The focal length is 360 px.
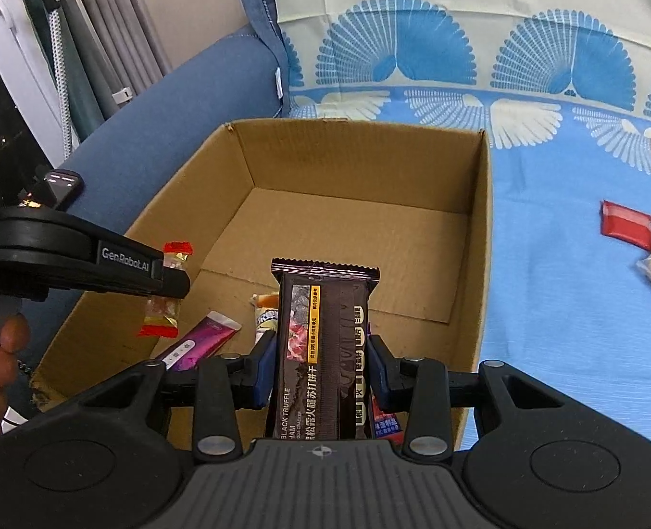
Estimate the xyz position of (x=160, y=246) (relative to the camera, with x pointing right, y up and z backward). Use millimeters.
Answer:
(-161, 17, -325)

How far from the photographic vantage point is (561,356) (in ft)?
0.886

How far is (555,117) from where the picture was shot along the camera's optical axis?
1.533 feet

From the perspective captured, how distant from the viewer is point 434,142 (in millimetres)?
311

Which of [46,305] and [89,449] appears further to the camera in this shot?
[46,305]

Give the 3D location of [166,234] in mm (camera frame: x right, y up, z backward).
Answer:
(-157, 29, -331)

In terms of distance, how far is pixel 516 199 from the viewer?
39.9 centimetres

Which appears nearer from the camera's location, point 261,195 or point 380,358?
point 380,358

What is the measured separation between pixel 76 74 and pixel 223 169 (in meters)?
0.592

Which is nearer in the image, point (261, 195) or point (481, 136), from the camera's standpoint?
point (481, 136)

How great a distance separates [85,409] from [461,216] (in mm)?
367

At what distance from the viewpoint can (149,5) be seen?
736 mm

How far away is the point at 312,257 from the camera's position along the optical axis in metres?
0.369

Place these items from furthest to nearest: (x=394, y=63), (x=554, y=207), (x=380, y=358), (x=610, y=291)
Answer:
(x=394, y=63) → (x=554, y=207) → (x=610, y=291) → (x=380, y=358)

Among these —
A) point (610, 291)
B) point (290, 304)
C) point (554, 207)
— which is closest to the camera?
point (290, 304)

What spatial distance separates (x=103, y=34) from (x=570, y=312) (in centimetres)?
106.2

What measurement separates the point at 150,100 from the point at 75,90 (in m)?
0.416

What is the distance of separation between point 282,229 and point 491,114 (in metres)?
0.393

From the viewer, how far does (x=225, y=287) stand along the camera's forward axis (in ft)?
1.190

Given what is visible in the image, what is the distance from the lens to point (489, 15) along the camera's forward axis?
1.394ft

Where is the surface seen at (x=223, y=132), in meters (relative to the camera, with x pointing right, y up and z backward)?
(-0.114, 0.147, -0.373)

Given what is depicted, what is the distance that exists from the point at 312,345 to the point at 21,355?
278mm

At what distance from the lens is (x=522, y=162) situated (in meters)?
0.436
